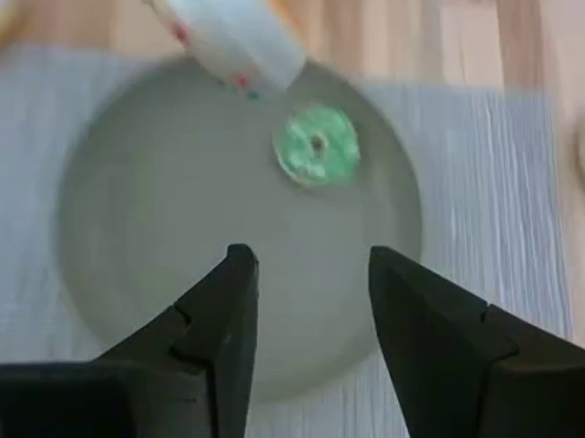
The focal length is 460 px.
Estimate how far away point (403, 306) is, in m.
0.08
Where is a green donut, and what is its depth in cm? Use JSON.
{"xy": [317, 147], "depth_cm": 26.7}
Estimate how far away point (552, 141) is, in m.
0.31
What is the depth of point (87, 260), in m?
0.24
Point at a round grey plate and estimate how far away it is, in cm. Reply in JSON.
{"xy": [177, 187], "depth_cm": 26.6}
